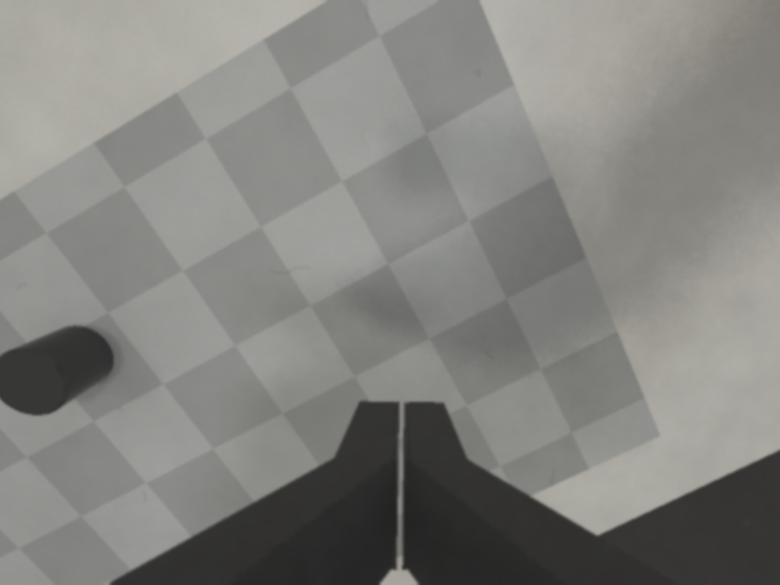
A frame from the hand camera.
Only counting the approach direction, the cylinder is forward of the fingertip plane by 3 inches.
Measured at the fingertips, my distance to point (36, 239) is 8 inches.
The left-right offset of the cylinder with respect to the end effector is 5 inches left.
